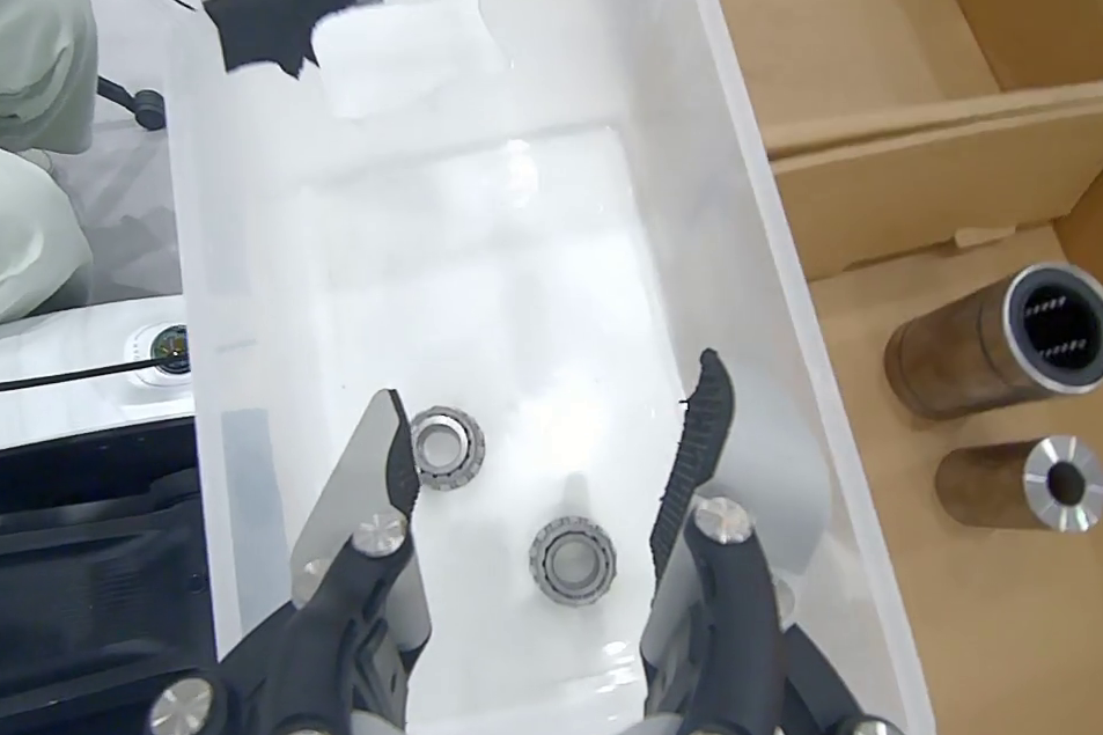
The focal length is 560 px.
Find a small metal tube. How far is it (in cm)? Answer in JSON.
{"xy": [1038, 333], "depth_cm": 21.4}
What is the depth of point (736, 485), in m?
0.093
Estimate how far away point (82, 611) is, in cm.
49.9
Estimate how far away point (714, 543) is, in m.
0.082
